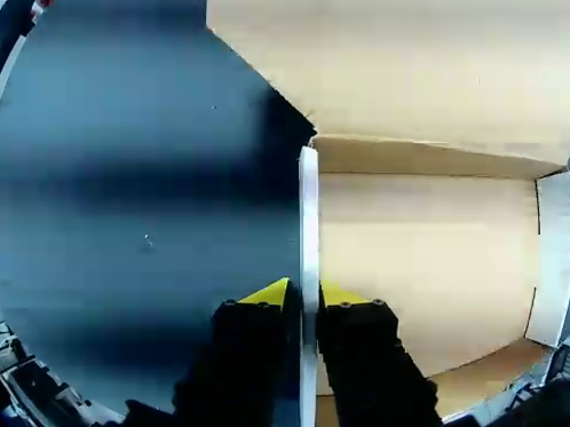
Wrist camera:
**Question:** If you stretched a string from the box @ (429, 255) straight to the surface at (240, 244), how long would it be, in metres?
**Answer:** 0.099 m

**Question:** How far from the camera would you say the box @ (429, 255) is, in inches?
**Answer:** 4.3 in

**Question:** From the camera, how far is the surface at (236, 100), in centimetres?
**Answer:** 12.2 cm

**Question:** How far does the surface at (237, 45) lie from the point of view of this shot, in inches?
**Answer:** 4.8 in

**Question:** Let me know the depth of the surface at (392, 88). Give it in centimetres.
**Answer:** 11.6 cm

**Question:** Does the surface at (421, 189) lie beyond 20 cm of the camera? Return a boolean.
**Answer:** false

